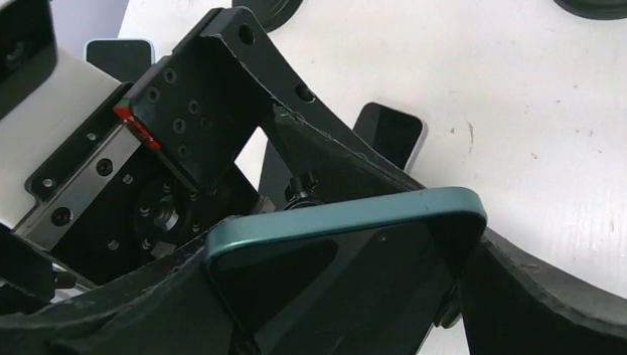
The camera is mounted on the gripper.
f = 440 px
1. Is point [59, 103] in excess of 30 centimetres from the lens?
No
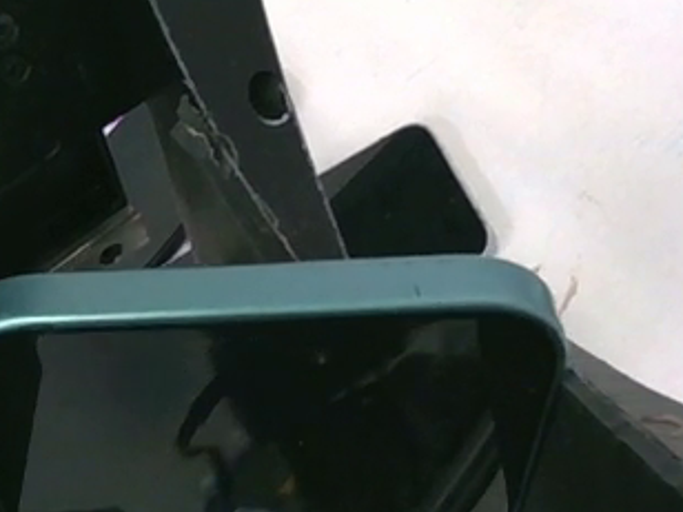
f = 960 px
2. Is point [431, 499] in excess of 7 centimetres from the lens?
Yes
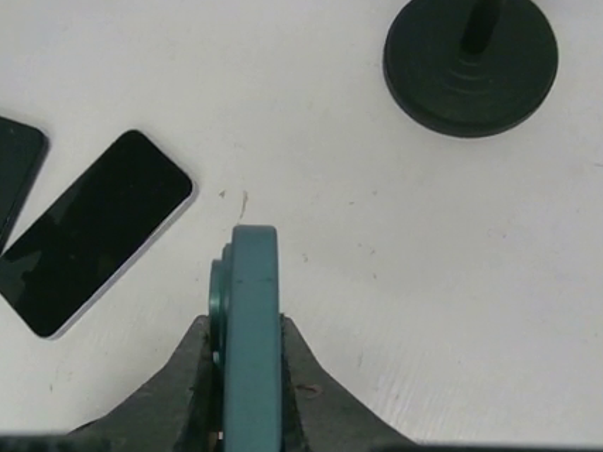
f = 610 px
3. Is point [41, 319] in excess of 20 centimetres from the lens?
Yes
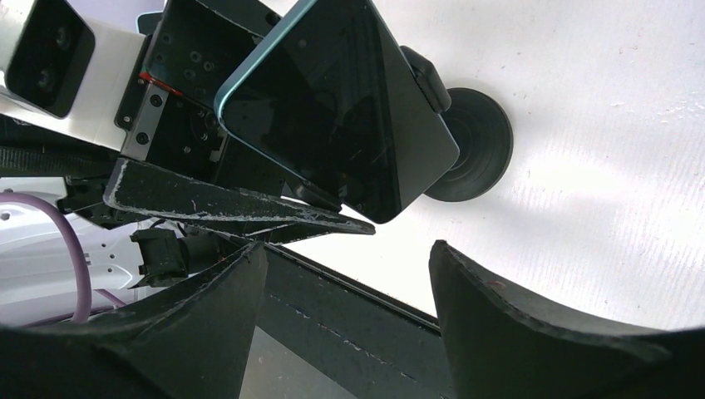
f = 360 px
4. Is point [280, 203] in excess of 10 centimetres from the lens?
Yes
